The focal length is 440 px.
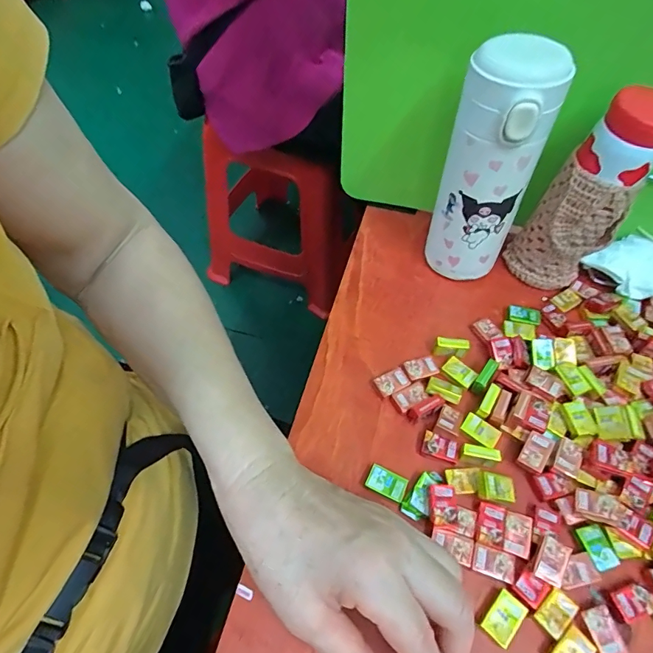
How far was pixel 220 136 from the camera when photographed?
940 mm

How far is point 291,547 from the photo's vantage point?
0.22 m

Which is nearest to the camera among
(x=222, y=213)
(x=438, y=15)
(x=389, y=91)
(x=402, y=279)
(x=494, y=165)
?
(x=438, y=15)

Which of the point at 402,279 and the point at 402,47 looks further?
the point at 402,279

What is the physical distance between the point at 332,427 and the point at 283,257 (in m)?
0.83

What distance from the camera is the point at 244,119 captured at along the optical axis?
89.7 cm

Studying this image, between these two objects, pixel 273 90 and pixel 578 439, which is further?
pixel 273 90

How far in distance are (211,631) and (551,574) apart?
1.038 ft

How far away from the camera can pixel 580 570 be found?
267 mm

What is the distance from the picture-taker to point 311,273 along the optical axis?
1108mm

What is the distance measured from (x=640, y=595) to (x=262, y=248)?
978 millimetres

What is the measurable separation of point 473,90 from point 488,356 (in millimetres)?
189

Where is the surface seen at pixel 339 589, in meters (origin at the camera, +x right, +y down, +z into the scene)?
(0.006, 0.125, 0.209)

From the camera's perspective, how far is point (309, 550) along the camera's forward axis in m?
0.21

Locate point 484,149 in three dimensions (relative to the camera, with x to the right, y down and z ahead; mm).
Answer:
(108, -122, 302)

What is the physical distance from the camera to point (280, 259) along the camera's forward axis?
111.2cm

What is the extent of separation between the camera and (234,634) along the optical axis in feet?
0.82

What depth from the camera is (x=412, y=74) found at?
0.990 feet

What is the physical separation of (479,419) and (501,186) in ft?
0.55

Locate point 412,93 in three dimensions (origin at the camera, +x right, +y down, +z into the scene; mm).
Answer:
(64, -174, 330)

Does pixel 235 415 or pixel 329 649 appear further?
pixel 235 415

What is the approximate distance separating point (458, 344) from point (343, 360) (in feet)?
0.30

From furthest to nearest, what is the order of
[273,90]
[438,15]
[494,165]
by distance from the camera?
[273,90] > [494,165] > [438,15]
